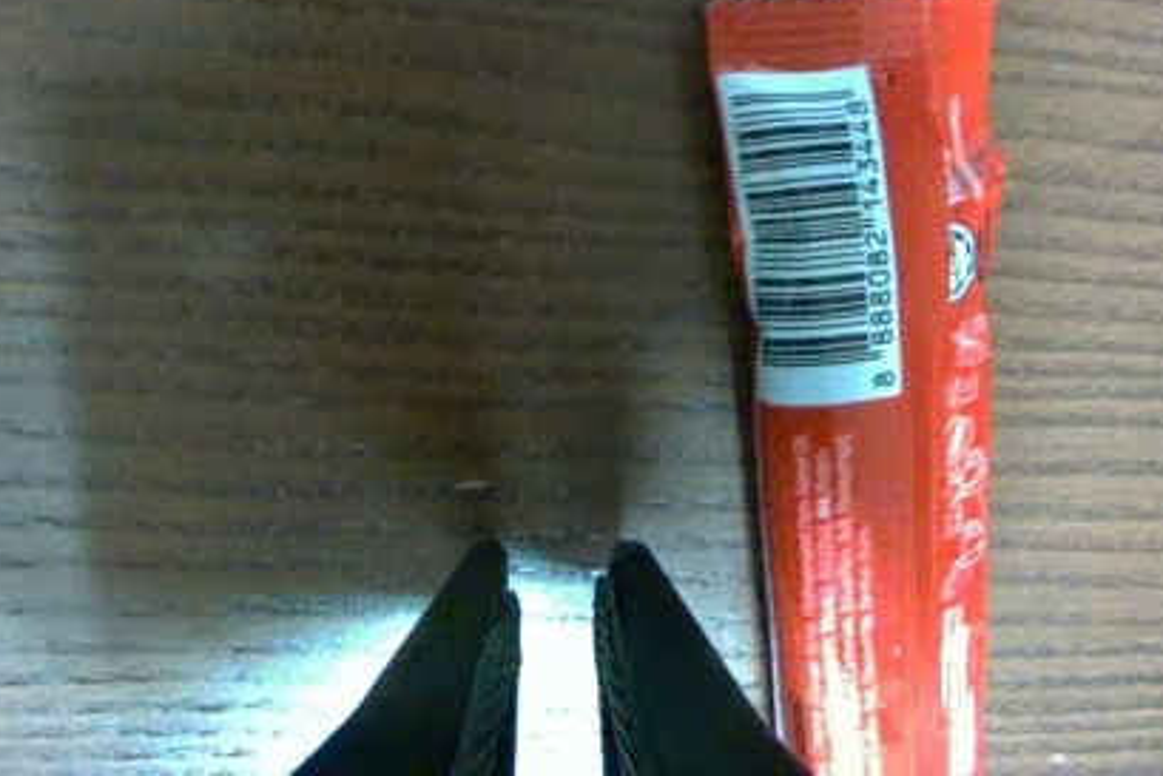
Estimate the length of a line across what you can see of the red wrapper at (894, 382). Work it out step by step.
True size ≈ 2.5 cm
Edge pixels: (757, 389), (987, 378)
Size in the image = √((987 - 757)² + (389 - 378)²) = 230 px
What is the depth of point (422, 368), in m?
0.096
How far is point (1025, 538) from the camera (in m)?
0.111
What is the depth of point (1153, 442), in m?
0.112
